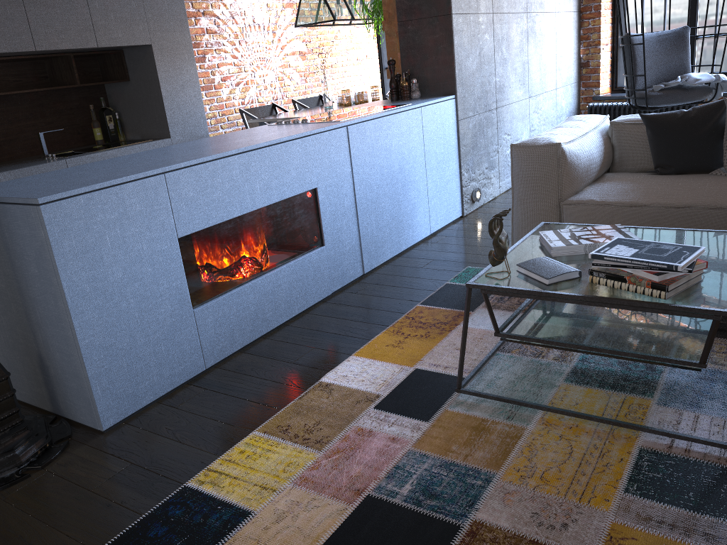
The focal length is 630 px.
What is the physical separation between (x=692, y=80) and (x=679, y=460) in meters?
3.49

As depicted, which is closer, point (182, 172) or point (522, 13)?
point (182, 172)

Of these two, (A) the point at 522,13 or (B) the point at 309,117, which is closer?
(B) the point at 309,117

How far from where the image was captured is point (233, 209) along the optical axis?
2609mm

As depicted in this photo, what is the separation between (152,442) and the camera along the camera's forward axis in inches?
83.3

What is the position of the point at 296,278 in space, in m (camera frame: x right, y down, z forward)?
(-0.32, 0.01, 2.99)

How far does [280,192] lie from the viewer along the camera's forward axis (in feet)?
9.32

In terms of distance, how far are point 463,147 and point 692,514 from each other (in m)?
3.18

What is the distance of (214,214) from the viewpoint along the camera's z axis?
2.52m

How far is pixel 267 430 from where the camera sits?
2089mm

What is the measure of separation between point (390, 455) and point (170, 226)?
1.17 metres

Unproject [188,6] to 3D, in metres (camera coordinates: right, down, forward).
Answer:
(-1.67, -2.58, 6.00)

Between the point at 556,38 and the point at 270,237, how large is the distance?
4.18m

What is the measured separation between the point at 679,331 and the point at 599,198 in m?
1.19

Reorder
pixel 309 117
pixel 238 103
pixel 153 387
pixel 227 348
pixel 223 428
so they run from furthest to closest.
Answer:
1. pixel 238 103
2. pixel 309 117
3. pixel 227 348
4. pixel 153 387
5. pixel 223 428

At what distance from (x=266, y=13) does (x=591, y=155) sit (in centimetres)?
479

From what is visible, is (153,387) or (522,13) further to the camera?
(522,13)

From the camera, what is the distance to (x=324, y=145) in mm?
3076

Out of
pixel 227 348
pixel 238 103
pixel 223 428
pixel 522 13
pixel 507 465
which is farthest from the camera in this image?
pixel 238 103

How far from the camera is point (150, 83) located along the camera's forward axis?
503 cm

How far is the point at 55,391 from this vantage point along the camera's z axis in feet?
7.50

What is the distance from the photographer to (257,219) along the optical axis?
2757 mm

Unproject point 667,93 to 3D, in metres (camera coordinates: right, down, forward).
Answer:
(2.11, -1.27, 4.36)
